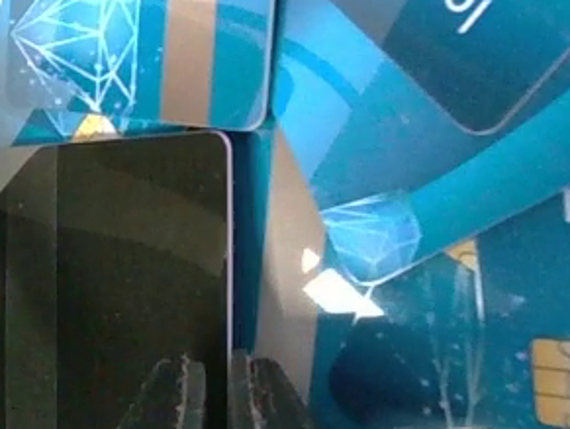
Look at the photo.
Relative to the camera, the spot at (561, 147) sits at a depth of 7.5cm.
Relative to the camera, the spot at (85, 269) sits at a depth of 11.1cm.
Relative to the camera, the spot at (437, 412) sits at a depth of 8.7cm.
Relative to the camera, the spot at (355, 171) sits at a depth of 8.8cm.
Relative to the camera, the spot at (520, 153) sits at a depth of 7.7cm.
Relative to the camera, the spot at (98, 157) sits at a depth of 10.9cm.
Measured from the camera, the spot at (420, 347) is 8.7cm away.
